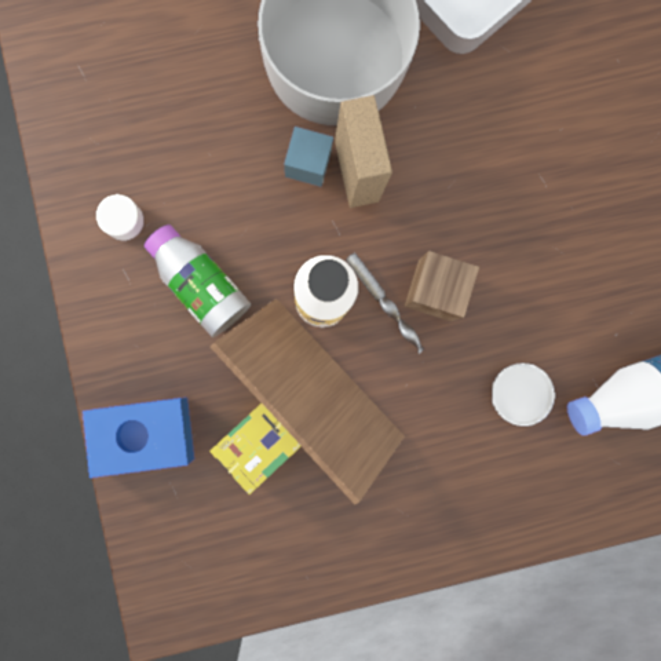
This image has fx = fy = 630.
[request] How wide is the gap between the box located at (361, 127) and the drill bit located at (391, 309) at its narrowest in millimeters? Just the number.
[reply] 43
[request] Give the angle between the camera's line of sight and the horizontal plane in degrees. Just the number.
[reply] 85
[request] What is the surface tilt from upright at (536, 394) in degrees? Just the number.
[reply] 90
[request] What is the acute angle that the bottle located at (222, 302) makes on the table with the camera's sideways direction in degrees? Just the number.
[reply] 48
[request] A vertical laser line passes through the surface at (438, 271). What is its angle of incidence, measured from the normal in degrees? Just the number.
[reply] 0
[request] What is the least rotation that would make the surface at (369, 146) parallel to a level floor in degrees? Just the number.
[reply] 0
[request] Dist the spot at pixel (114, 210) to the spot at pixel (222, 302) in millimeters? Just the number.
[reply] 132
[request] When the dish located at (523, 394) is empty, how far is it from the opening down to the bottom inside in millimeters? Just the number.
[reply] 7
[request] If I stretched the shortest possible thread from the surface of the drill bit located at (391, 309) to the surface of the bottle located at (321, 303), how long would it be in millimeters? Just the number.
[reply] 14
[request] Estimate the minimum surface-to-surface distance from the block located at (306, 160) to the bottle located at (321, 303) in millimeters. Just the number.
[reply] 82
